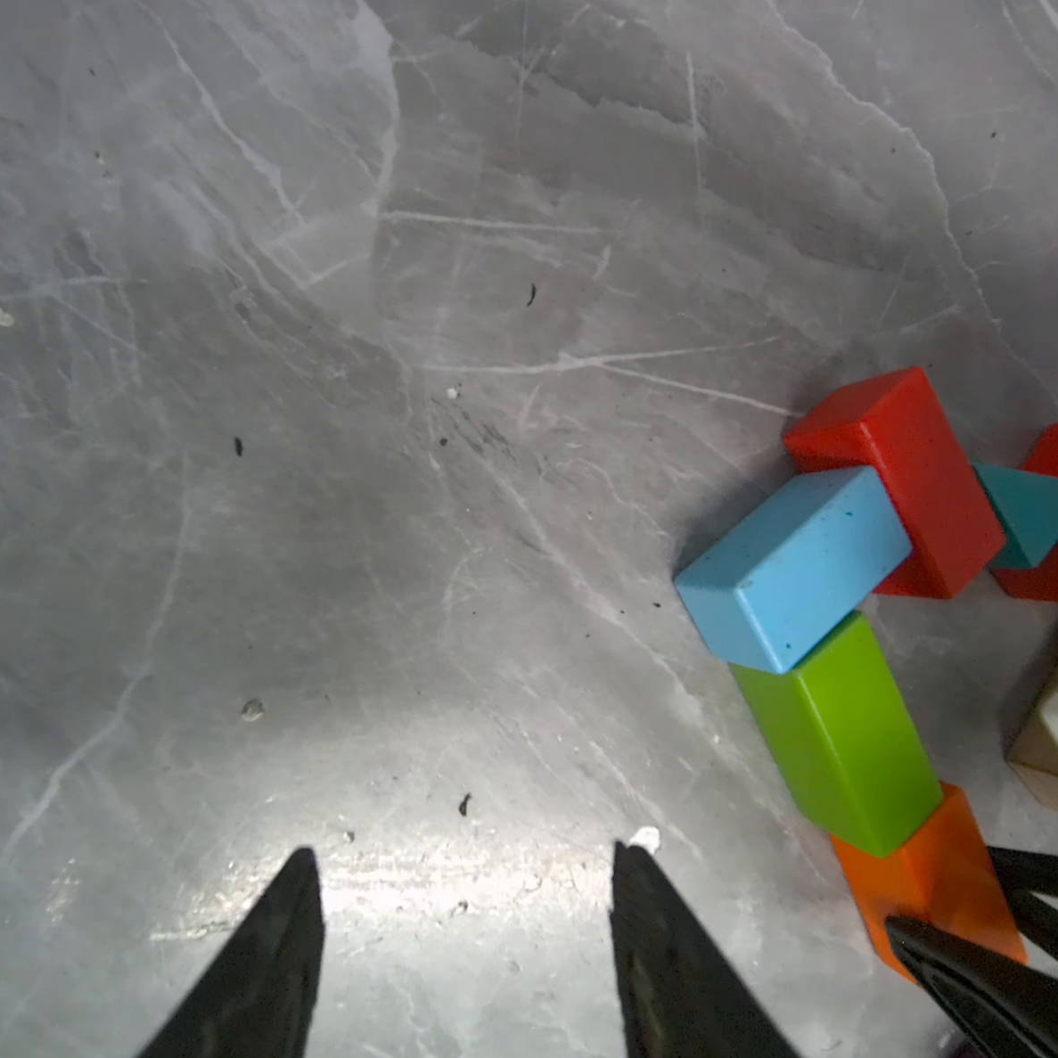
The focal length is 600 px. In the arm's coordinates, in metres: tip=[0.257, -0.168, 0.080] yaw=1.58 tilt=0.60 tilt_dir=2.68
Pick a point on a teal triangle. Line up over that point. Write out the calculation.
Teal triangle: at (1038, 503)
Spot straight below the gripper: (412, 753)
Offset right in the image ≈ 0.190 m
Offset up in the image ≈ 0.065 m
Image right, in the arm's axes = (cos(yaw), sin(yaw)) = (cos(1.58), sin(1.58)) = (-0.009, 1.000)
Image up, in the arm's axes = (-sin(yaw), cos(yaw)) = (-1.000, -0.009)
Move = offset right · image right + offset up · image up = 0.190 · (-0.009, 1.000) + 0.065 · (-1.000, -0.009) = (-0.067, 0.189) m
Goal = tip + move = (0.257, -0.168) + (-0.067, 0.189) = (0.190, 0.021) m
Distance to move = √((-0.067)² + 0.189²) = 0.201 m
Lined up already (within 0.02 m)? 0.201 ≥ 0.02, so no
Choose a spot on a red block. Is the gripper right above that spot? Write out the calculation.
Red block: at (878, 425)
Spot straight below the gripper: (412, 753)
Offset right in the image ≈ 0.126 m
Offset up in the image ≈ 0.084 m
Image right, in the arm's axes = (cos(yaw), sin(yaw)) = (cos(1.58), sin(1.58)) = (-0.009, 1.000)
Image up, in the arm's axes = (-sin(yaw), cos(yaw)) = (-1.000, -0.009)
Move = offset right · image right + offset up · image up = 0.126 · (-0.009, 1.000) + 0.084 · (-1.000, -0.009) = (-0.085, 0.125) m
Goal = tip + move = (0.257, -0.168) + (-0.085, 0.125) = (0.172, -0.043) m
Distance to move = √((-0.085)² + 0.125²) = 0.151 m
Lined up (within 0.02 m)? 0.151 ≥ 0.02, so no
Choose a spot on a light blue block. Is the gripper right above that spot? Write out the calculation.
Light blue block: at (807, 554)
Spot straight below the gripper: (412, 753)
Offset right in the image ≈ 0.101 m
Offset up in the image ≈ 0.049 m
Image right, in the arm's axes = (cos(yaw), sin(yaw)) = (cos(1.58), sin(1.58)) = (-0.009, 1.000)
Image up, in the arm's axes = (-sin(yaw), cos(yaw)) = (-1.000, -0.009)
Move = offset right · image right + offset up · image up = 0.101 · (-0.009, 1.000) + 0.049 · (-1.000, -0.009) = (-0.050, 0.101) m
Goal = tip + move = (0.257, -0.168) + (-0.050, 0.101) = (0.207, -0.067) m
Distance to move = √((-0.050)² + 0.101²) = 0.113 m
Lined up (within 0.02 m)? 0.113 ≥ 0.02, so no
